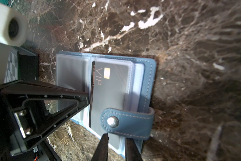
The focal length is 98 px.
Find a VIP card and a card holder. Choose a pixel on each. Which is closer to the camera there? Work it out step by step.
VIP card: pixel (110, 90), depth: about 10.9 cm
Card holder: pixel (148, 76), depth: about 8.6 cm
Compare the depths: 8.6 < 10.9
Closer to the camera: card holder
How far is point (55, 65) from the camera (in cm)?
19.6
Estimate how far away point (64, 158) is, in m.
0.207
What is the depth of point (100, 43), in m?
0.122
